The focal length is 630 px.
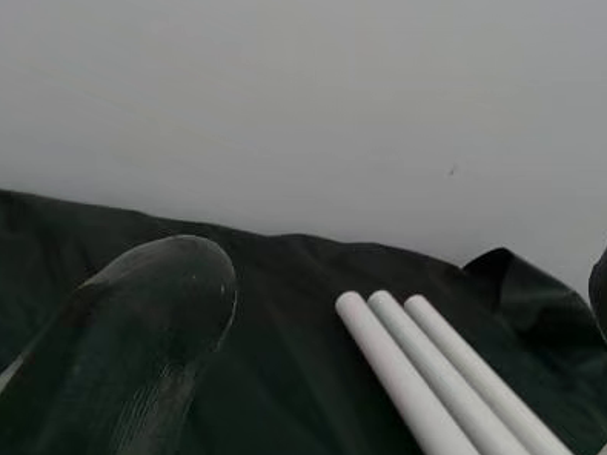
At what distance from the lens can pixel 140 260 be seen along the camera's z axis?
0.087 m

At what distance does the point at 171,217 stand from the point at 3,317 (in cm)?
18.3

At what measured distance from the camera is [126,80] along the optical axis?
512 millimetres

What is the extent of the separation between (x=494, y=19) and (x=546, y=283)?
1.070ft

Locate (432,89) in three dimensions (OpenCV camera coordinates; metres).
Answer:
(0.136, -0.144, 0.637)

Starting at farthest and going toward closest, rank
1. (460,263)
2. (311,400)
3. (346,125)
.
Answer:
(460,263)
(346,125)
(311,400)

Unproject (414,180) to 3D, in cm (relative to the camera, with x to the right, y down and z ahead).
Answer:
(12.6, -5.3, 69.2)

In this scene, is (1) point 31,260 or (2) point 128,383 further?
(1) point 31,260

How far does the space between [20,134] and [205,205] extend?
165 millimetres

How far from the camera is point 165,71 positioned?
52.1 cm

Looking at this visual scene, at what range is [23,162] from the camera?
1.662 feet

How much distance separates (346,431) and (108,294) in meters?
0.416

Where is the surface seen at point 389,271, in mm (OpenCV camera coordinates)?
(99, 50, 699)

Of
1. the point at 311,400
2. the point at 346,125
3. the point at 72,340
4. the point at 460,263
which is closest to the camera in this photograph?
the point at 72,340

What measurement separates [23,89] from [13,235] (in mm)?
112

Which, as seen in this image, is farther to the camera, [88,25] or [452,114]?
[452,114]

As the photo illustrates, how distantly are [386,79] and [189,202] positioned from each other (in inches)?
8.87

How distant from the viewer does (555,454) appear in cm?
43.7

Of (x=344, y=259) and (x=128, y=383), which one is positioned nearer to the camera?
(x=128, y=383)

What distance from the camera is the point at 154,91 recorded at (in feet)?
1.720

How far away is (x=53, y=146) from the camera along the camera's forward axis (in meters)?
0.511

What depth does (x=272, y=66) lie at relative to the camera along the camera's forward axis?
55.6cm

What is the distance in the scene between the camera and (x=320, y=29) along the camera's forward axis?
0.556 metres
